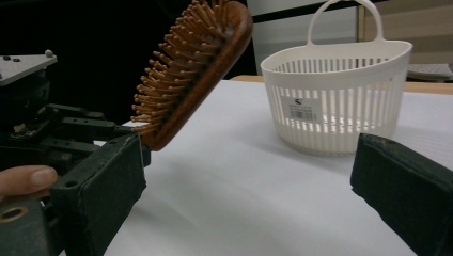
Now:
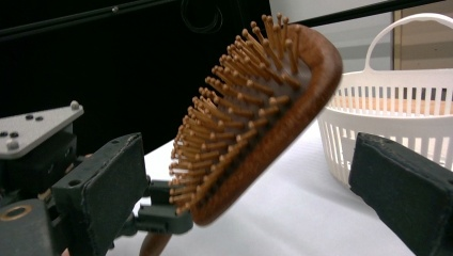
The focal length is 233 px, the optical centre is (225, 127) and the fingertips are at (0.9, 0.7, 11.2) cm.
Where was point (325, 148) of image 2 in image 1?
[272, 111]
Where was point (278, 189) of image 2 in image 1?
[230, 147]
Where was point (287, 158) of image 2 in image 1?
[242, 124]
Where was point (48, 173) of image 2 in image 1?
[25, 107]
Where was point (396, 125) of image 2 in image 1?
[324, 80]
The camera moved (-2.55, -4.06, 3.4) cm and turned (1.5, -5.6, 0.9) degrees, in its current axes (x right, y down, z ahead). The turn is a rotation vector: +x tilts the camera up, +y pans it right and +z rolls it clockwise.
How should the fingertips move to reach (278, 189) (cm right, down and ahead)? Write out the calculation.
Same point in image 1: (230, 147)
Lens distortion: small
Without the rotation = (230, 147) rotated by (-1.5, 5.6, -0.9) degrees = (253, 153)
Shift in y = 153 − 189 = -36 px
Pixels from centre = 153 − 127 = 26 px
Depth = (focal length × move down − pixels from centre × move ahead) ÷ shift = (233 × (-4.06) − 26 × 3.4) ÷ (-36) = (-945.98 − 88.4) ÷ (-36) = -1034.38 ÷ (-36) = 28.7 cm
Right of the camera = (x − centre x) × depth ÷ focal length = (278 − 225) × 28.7 ÷ 233 = 6.5 cm
Down from the camera = (y − centre y) × depth ÷ focal length = (189 − 127) × 28.7 ÷ 233 = 7.6 cm
From the fingertips = (right, down, depth) − fingertips = (6.5, 7.6, 28.7) − (0.9, 0.7, 11.2) = (5.6, 6.9, 17.5) cm
Would the fingertips close on that exact spot? no
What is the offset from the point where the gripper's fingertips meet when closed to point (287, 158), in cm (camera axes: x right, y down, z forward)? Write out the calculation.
Same point in image 1: (242, 124)
Lens distortion: small
Without the rotation = (242, 124) rotated by (-1.5, 5.6, -0.9) degrees = (265, 130)
Shift in y = 130 − 158 = -28 px
Pixels from centre = 130 − 127 = 3 px
Depth = (focal length × move down − pixels from centre × move ahead) ÷ shift = (233 × (-4.06) − 3 × 3.4) ÷ (-28) = (-945.98 − 10.2) ÷ (-28) = -956.18 ÷ (-28) = 34.1 cm
Right of the camera = (x − centre x) × depth ÷ focal length = (287 − 225) × 34.1 ÷ 233 = 9.1 cm
Down from the camera = (y − centre y) × depth ÷ focal length = (158 − 127) × 34.1 ÷ 233 = 4.5 cm
From the fingertips = (right, down, depth) − fingertips = (9.1, 4.5, 34.1) − (0.9, 0.7, 11.2) = (8.2, 3.8, 22.9) cm
Would the fingertips close on that exact spot? no
